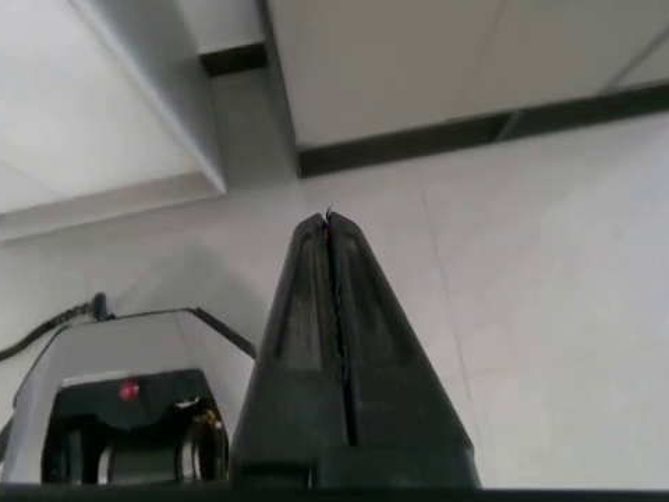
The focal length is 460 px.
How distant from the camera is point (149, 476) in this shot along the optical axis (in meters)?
0.72

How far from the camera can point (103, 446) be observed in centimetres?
74.5

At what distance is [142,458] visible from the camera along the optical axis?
2.370ft

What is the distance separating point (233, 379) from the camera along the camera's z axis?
2.453ft

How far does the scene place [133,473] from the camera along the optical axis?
0.72m

